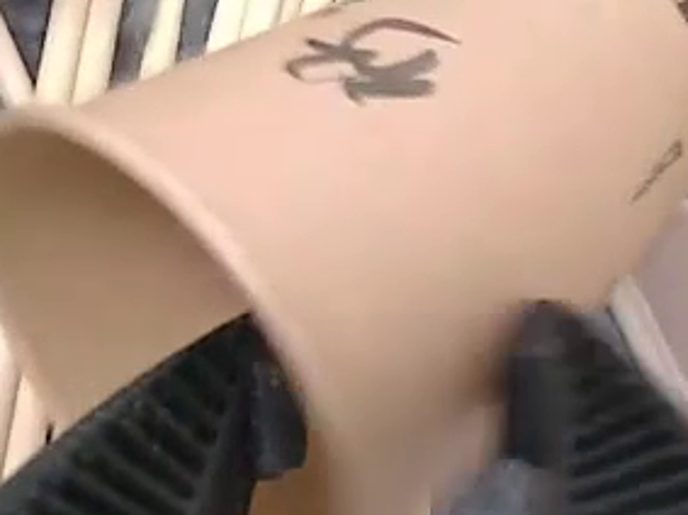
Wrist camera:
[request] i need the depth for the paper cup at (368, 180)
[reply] approximately 12.2cm
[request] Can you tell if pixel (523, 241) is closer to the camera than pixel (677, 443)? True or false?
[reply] false
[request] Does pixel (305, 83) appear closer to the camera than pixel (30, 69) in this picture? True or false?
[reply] true
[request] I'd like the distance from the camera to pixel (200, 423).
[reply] approximately 11.0cm
